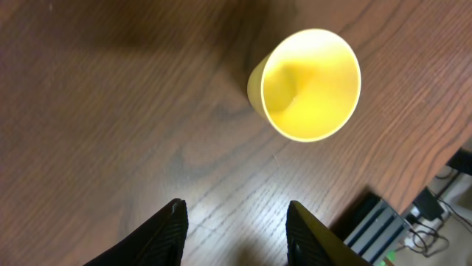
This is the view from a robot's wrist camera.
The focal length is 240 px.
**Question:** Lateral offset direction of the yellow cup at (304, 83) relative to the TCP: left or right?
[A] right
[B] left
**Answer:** A

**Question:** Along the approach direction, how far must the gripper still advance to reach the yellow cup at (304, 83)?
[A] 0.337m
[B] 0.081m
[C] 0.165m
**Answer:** C

